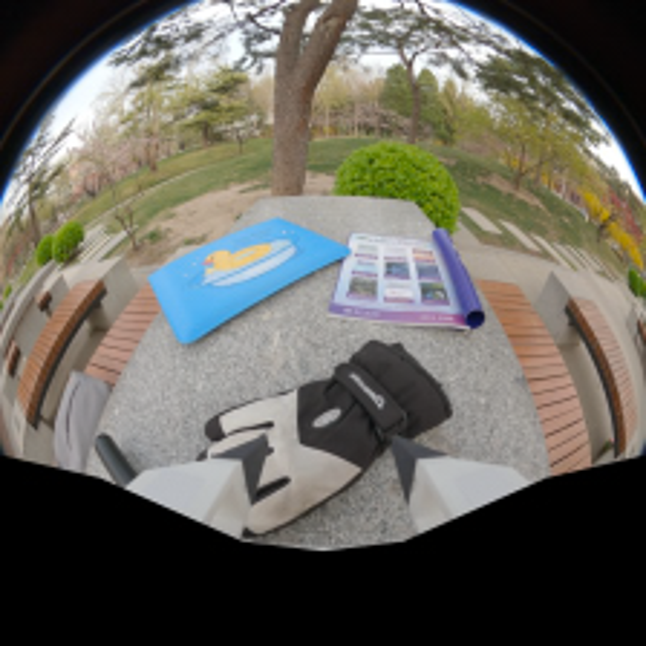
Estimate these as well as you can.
(1) How much distance lies between the round green bush at pixel (396, 177) and the black-and-white glove at pixel (324, 425), point to point in centimetres?
Solution: The straight-line distance between the round green bush at pixel (396, 177) and the black-and-white glove at pixel (324, 425) is 163.6 cm.
(2) Out of the black-and-white glove at pixel (324, 425) and the round green bush at pixel (396, 177), which one is the farther away?
Solution: Depth comparison of the black-and-white glove at pixel (324, 425) and the round green bush at pixel (396, 177): the farther is the round green bush.
(3) what is distance between the spot at (310, 425) and the grey stone table at pixel (289, 347)
Answer in centimetres.
Solution: Straight-line distance, the spot at (310, 425) to the grey stone table at pixel (289, 347): 13.3 cm.
(4) What's the distance from my viewpoint to the spot at (310, 425) in centimetres?
Solution: The camera sees the spot at (310, 425) at a depth of 19.2 cm.
(5) What is the distance between the camera and the spot at (330, 364) in centimetres?
Solution: The spot at (330, 364) has a depth from the camera of 29.1 cm.
(6) Checking: how far is the grey stone table at pixel (289, 347) from my camera right now in centimetres?
Solution: From where the picture was taken, the grey stone table at pixel (289, 347) is about 31.1 cm away.
